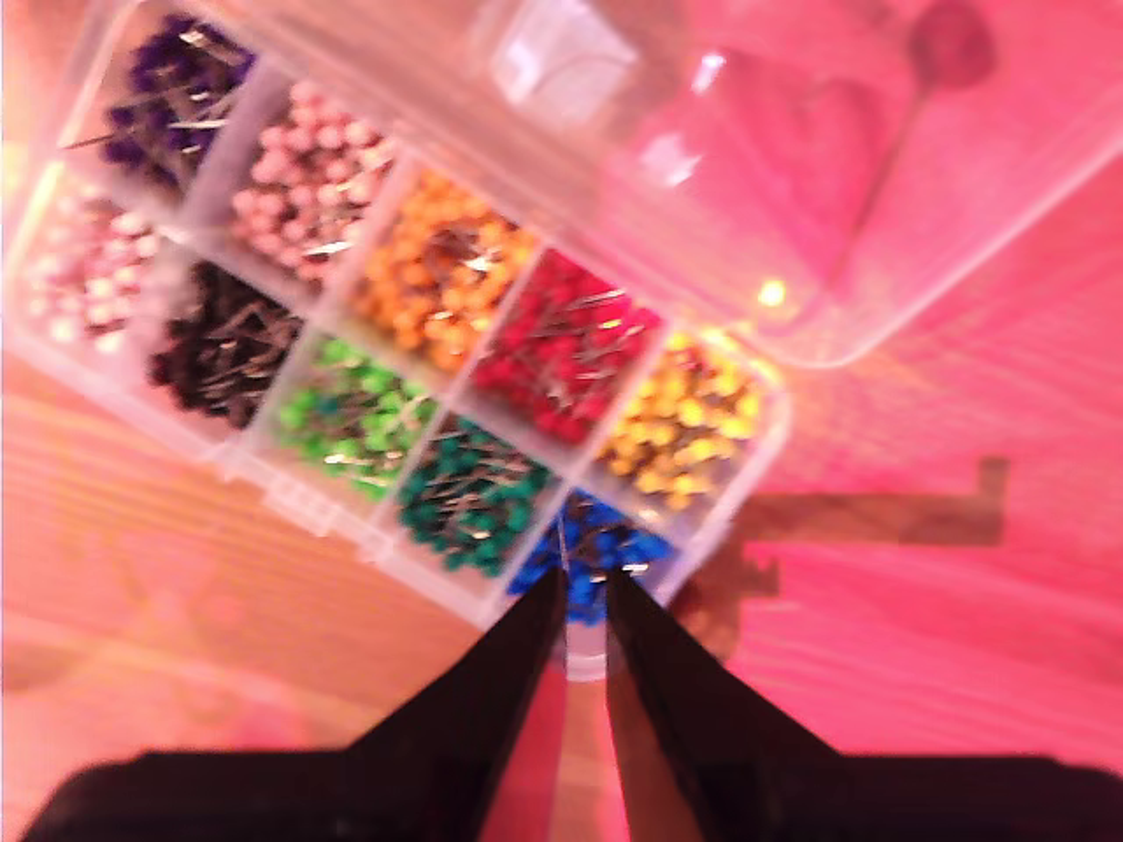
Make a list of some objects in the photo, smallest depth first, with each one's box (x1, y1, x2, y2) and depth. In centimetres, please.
1. pink push pin: [290, 81, 323, 105]; 12.9 cm
2. pink push pin: [319, 100, 353, 125]; 13.0 cm
3. pink push pin: [290, 105, 323, 132]; 13.0 cm
4. pink push pin: [258, 125, 286, 149]; 13.1 cm
5. pink push pin: [286, 126, 316, 154]; 13.1 cm
6. pink push pin: [344, 119, 377, 147]; 13.1 cm
7. pink push pin: [316, 125, 344, 151]; 13.2 cm
8. pink push pin: [325, 156, 356, 184]; 13.3 cm
9. pink push pin: [254, 191, 288, 218]; 13.4 cm
10. pink push pin: [232, 189, 256, 216]; 13.4 cm
11. pink push pin: [316, 184, 344, 207]; 13.4 cm
12. pink push pin: [288, 184, 316, 209]; 13.4 cm
13. pink push pin: [281, 219, 311, 244]; 13.6 cm
14. pink push pin: [111, 212, 149, 237]; 13.6 cm
15. pink push pin: [133, 233, 160, 260]; 13.6 cm
16. pink push pin: [249, 232, 284, 258]; 13.7 cm
17. pink push pin: [277, 246, 304, 270]; 13.7 cm
18. clear plastic compartment box: [5, 0, 1123, 626]; 13.7 cm
19. pink push pin: [93, 330, 125, 354]; 13.8 cm

